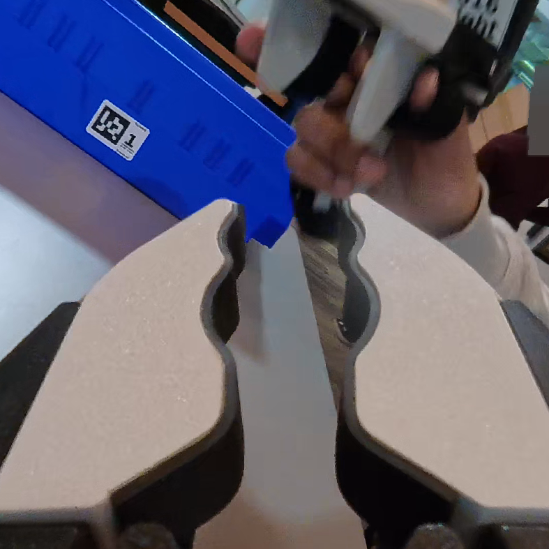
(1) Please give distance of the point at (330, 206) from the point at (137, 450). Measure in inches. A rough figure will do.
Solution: I get 9 in.
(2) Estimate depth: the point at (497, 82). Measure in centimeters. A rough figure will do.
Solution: About 27 cm.
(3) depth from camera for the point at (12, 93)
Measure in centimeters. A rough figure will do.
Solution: 42 cm.
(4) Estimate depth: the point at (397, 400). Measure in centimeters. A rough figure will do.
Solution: Close to 8 cm.
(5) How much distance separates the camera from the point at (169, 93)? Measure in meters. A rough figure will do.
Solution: Roughly 0.41 m.
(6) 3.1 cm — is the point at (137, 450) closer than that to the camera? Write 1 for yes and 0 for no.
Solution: 0
